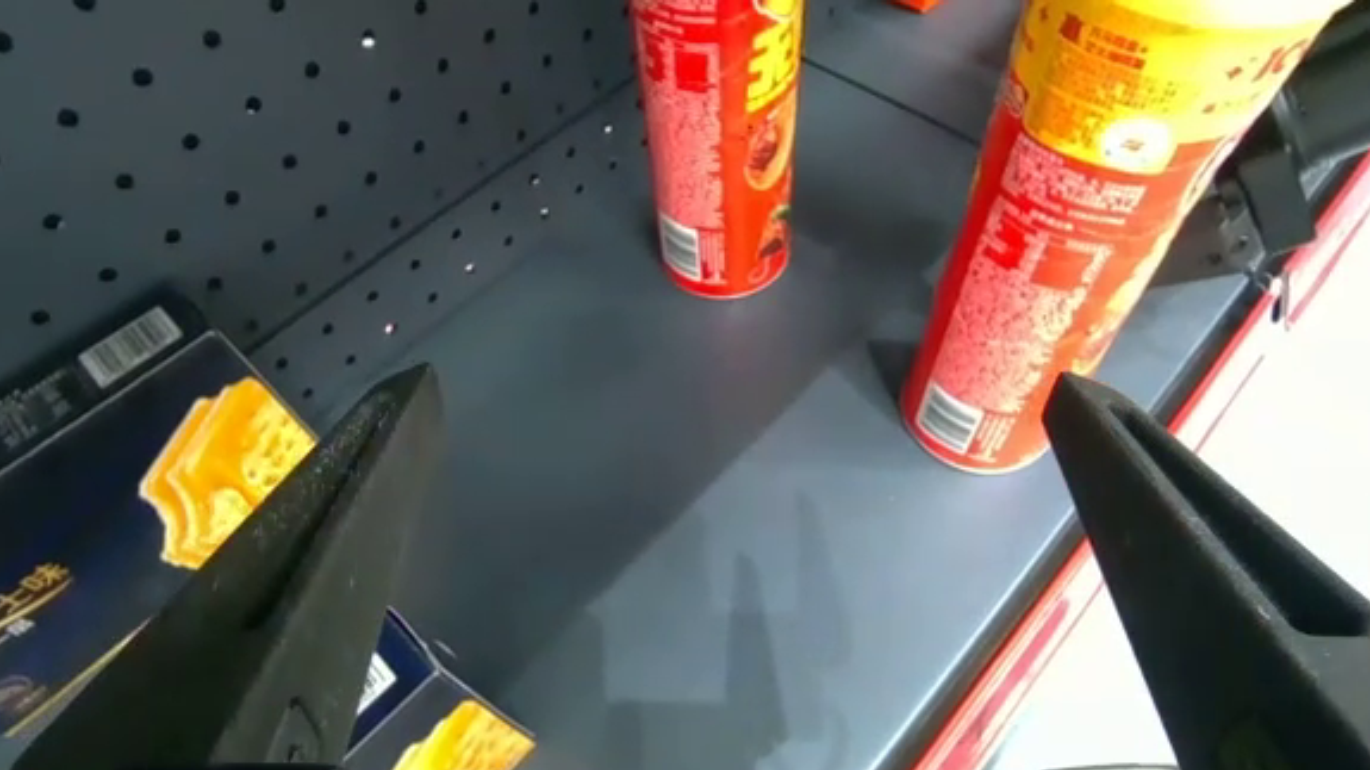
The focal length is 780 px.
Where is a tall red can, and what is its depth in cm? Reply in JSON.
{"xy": [720, 46], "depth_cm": 28.0}
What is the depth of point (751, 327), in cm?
38.2
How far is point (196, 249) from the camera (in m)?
0.28
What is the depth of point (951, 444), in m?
0.33
